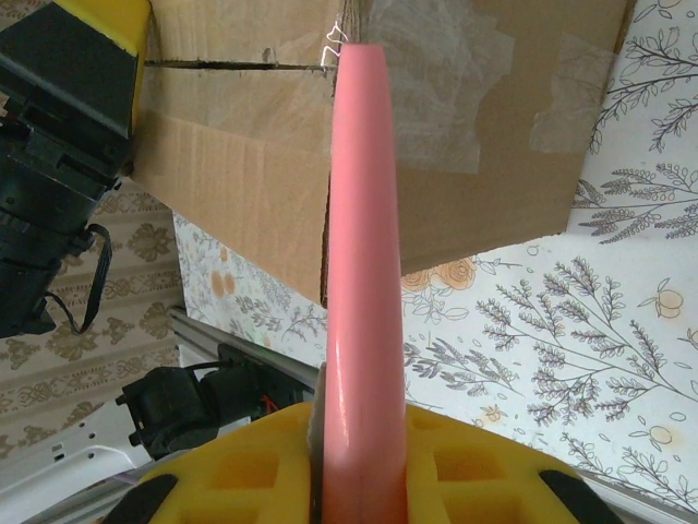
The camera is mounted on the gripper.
Measured from the camera, pixel <371, 293> is 6.2 cm away.
Pixel <443, 459> and pixel <371, 293> sit about 3.2 cm from each other.
In camera coordinates, pixel <601, 156> has a depth of 21.1 cm.
Of pixel <428, 347> and pixel <443, 459>, the one in front from the camera's view is pixel <443, 459>.
